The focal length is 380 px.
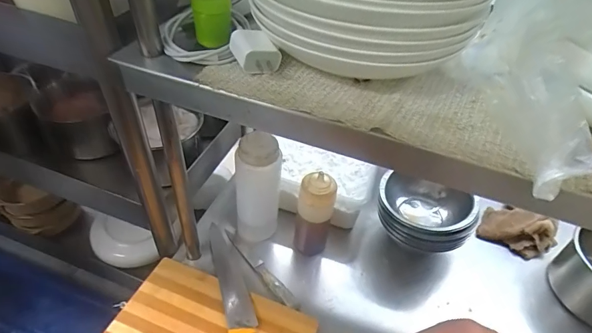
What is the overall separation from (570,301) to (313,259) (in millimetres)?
459

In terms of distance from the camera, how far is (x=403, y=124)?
14.34 inches

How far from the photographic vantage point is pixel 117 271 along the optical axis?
3.046 ft

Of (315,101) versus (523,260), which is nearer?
(315,101)

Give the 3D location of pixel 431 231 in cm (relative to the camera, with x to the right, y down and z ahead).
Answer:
(23.2, 11.1, 65.9)

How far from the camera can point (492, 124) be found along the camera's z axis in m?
0.38

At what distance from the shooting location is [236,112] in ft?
1.32

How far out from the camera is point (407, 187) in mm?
764

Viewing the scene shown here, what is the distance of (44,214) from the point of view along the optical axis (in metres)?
0.95

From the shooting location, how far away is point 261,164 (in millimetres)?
611

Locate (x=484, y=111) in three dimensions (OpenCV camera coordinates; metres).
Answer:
(0.194, -0.057, 0.396)

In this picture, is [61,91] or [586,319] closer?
[586,319]

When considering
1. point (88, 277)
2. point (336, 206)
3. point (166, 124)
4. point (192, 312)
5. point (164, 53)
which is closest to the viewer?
point (164, 53)

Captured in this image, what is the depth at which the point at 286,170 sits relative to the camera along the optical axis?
89.7cm

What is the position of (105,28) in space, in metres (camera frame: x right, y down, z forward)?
(-0.214, -0.155, 0.431)

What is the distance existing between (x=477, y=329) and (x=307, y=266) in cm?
39.7

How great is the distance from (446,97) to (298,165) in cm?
52.2

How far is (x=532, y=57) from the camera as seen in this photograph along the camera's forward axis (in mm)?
318

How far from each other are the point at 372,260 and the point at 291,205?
7.60 inches

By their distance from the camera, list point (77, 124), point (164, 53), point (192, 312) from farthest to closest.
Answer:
point (77, 124), point (192, 312), point (164, 53)

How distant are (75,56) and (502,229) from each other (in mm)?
790

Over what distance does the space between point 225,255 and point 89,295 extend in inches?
17.63

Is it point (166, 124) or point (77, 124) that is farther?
point (77, 124)
